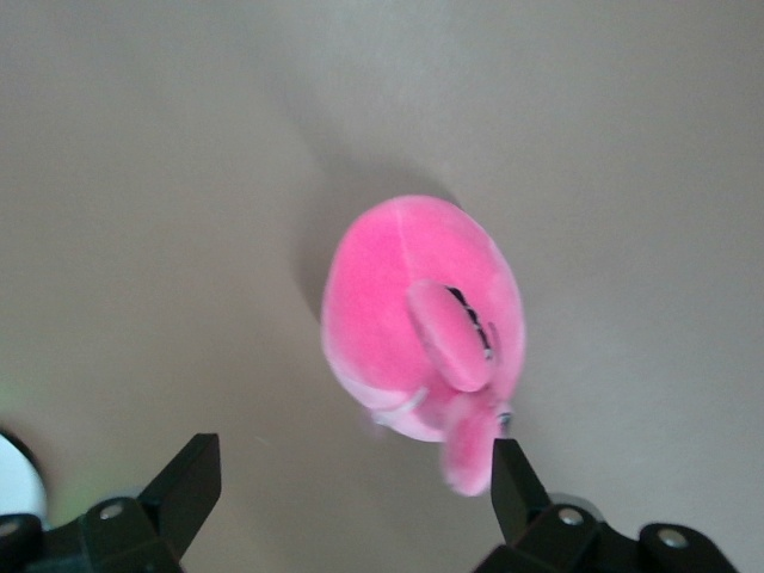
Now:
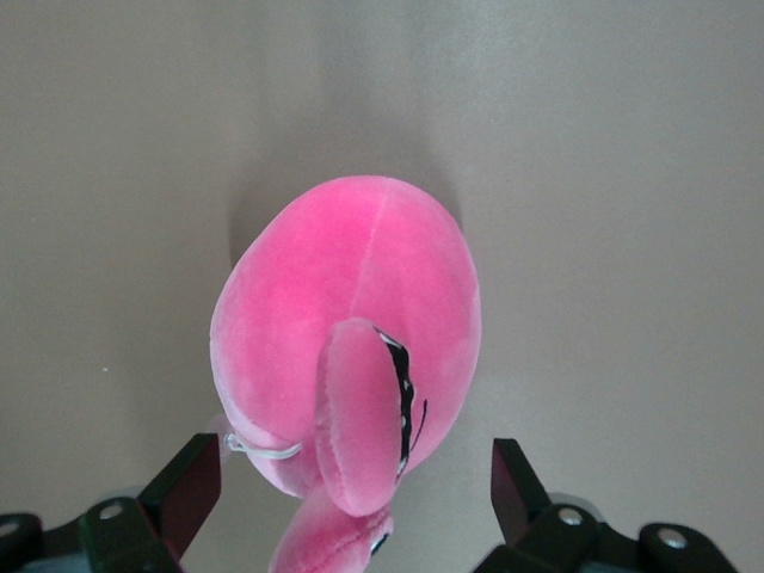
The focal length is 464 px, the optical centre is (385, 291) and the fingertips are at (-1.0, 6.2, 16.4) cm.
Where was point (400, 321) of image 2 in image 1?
[446, 278]
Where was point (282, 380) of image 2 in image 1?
[392, 352]
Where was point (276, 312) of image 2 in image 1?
[367, 312]
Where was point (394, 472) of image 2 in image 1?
[483, 355]
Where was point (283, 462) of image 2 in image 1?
[419, 407]
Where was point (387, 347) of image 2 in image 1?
[445, 288]
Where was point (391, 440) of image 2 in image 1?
[472, 334]
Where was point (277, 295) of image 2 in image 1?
[363, 302]
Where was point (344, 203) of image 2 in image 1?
[373, 228]
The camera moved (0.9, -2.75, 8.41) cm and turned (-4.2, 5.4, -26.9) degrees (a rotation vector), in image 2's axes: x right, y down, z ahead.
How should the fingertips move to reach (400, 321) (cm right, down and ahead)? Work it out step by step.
In image 1: (446, 278)
Lens distortion: small
With the camera's turn undone = (446, 278) rotated by (4.2, -5.4, 26.9) degrees = (411, 264)
Parallax in y = 264 − 321 = -57 px
Pixels from centre = 264 − 291 = -27 px
Depth = (focal length × move down − pixels from centre × move ahead) / parallax = (464 × (-2.75) − (-27) × 8.41) / (-57) = (-1276 − (-227.07)) / (-57) = -1048.93 / (-57) = 18.4 cm
Right of the camera = (x − centre x) × depth / focal length = (400 − 385) × 18.4 / 464 = 0.6 cm
Down from the camera = (y − centre y) × depth / focal length = (321 − 291) × 18.4 / 464 = 1.2 cm
Offset = (right, down, depth) − fingertips = (0.6, 1.2, 18.4) − (-1.0, 6.2, 16.4) = (1.6, -5.0, 2.0) cm
Would closing now pinch that exact spot? no
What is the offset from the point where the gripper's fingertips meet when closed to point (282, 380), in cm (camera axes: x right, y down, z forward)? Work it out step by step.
In image 1: (392, 352)
Lens distortion: small
With the camera's turn undone = (392, 352) rotated by (4.2, -5.4, 26.9) degrees = (329, 306)
Parallax in y = 306 − 380 = -74 px
Pixels from centre = 306 − 291 = 15 px
Depth = (focal length × move down − pixels from centre × move ahead) / parallax = (464 × (-2.75) − 15 × 8.41) / (-74) = (-1276 − 126.15) / (-74) = -1402.15 / (-74) = 18.9 cm
Right of the camera = (x − centre x) × depth / focal length = (282 − 385) × 18.9 / 464 = -4.2 cm
Down from the camera = (y − centre y) × depth / focal length = (380 − 291) × 18.9 / 464 = 3.6 cm
Offset = (right, down, depth) − fingertips = (-4.2, 3.6, 18.9) − (-1.0, 6.2, 16.4) = (-3.2, -2.6, 2.5) cm
Would closing now pinch that exact spot? no
